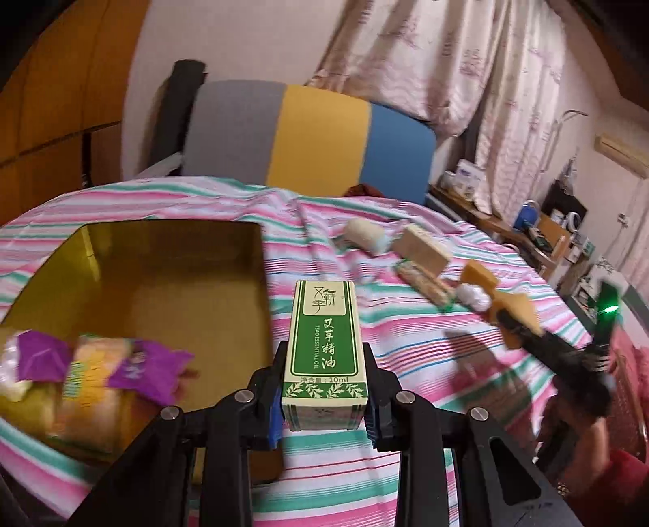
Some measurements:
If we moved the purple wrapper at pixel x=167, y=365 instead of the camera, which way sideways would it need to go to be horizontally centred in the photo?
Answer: right
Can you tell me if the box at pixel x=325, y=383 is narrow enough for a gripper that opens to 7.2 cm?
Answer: yes
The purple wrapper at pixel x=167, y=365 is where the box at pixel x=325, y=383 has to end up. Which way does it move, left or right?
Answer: left
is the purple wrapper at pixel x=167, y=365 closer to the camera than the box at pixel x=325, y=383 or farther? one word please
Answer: farther
